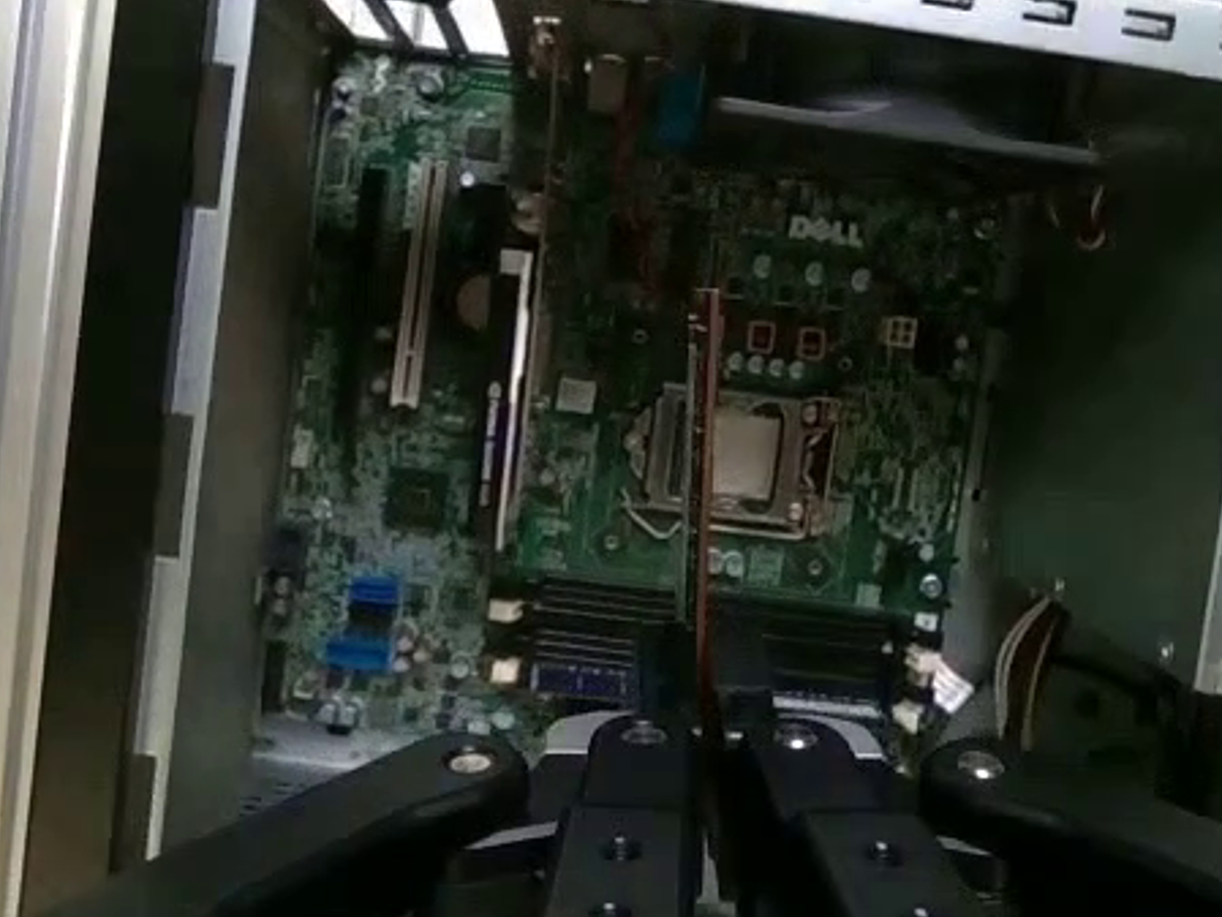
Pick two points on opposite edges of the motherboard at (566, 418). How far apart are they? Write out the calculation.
True size ≈ 24.7 cm
Endpoints: (299, 387), (972, 467)
Size in the image = √((972 - 299)² + (467 - 387)²) = 678 px
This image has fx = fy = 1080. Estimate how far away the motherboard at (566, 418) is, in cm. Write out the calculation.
Distance from the camera = focal length × true size / size in the image = 1080 × 24.7 / 678 = 39.3 cm
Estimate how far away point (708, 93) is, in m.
0.260
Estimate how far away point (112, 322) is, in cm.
22.9
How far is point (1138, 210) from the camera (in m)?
0.308
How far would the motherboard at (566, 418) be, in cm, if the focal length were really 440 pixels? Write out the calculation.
Distance from the camera = focal length × true size / size in the image = 440 × 24.7 / 678 = 16.0 cm
